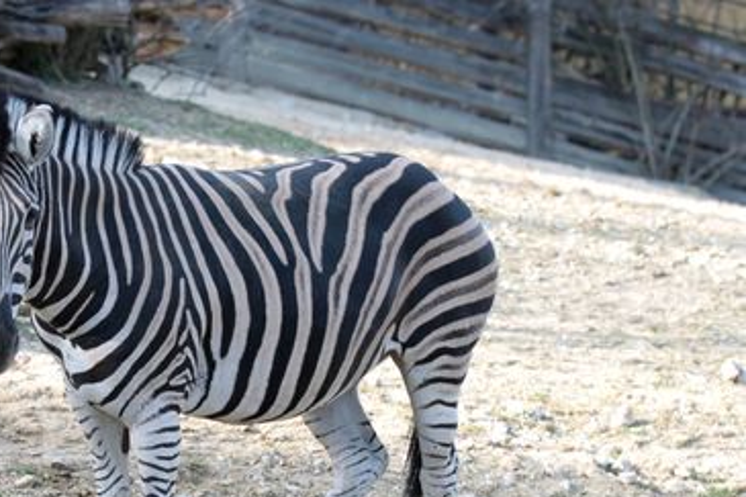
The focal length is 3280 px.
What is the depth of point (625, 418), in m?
16.328
